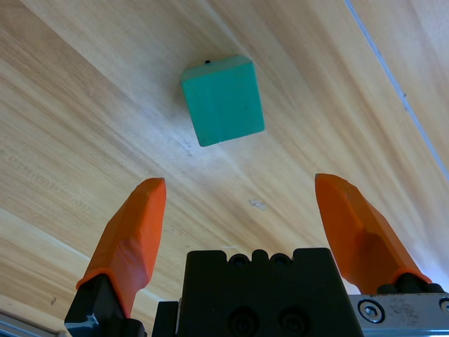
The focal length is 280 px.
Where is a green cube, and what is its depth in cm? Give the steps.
Pixel: (222, 100)
Opposite edges: (188, 108), (258, 90)
Span in pixels = √((258 - 188)² + (108 - 90)²) = 72 px
Real span ≈ 4.0 cm
Depth = focal length × real span / span in pixels = 280 × 4.0 / 72 = 15.6 cm
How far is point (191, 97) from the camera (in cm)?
15.1
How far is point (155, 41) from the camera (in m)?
0.172
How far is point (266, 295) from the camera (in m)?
0.068
